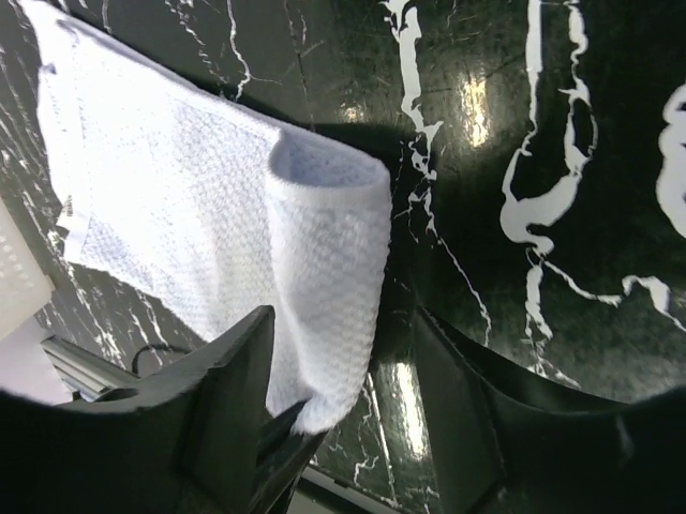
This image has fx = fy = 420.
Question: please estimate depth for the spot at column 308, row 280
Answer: 0.144m

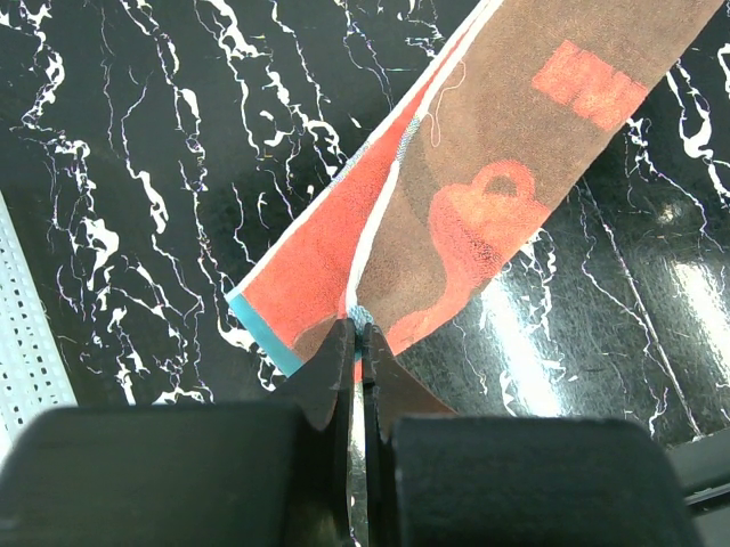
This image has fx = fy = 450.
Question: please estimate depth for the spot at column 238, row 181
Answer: 0.337m

